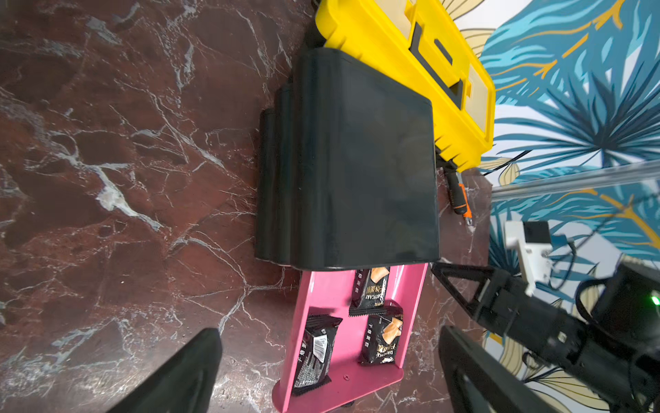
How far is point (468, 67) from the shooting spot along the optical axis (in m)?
0.387

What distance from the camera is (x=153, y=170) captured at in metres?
0.281

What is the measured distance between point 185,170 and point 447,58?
409 millimetres

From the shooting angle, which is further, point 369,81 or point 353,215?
point 369,81

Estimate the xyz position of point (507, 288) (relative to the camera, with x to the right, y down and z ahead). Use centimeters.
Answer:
(21.0, 9.1, 27.0)

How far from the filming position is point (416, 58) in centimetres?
30.8

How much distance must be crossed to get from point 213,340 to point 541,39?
631 millimetres

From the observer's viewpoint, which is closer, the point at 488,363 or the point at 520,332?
the point at 488,363

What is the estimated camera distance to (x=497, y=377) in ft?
0.216

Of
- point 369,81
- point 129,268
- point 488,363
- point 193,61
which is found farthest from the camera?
point 193,61

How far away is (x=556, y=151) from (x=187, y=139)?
2.841 feet

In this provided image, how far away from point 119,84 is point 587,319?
57.7 cm

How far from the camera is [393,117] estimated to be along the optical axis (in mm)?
256

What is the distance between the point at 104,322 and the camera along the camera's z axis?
0.797ft

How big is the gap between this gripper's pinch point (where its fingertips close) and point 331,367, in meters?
0.229

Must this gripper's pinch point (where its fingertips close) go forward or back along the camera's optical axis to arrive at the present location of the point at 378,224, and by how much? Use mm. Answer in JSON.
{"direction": "forward", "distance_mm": 128}

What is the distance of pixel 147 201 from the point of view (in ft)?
0.898

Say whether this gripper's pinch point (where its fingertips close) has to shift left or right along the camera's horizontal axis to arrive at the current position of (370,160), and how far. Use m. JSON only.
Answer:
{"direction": "right", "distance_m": 0.040}

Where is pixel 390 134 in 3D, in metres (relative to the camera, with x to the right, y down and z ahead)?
(0.066, -0.072, 0.249)

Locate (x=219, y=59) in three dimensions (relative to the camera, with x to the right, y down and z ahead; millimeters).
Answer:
(-160, -200, 338)

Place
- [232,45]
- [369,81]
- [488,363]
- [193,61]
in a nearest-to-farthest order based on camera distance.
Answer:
[488,363] → [369,81] → [193,61] → [232,45]

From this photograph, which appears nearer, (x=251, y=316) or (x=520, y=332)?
(x=520, y=332)

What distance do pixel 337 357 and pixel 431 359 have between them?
0.371 metres

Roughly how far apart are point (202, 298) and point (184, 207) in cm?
11.2

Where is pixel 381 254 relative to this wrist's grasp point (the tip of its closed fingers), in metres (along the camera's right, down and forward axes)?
(0.050, -0.007, 0.126)

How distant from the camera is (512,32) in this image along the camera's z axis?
418mm

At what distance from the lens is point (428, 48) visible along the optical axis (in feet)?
1.071
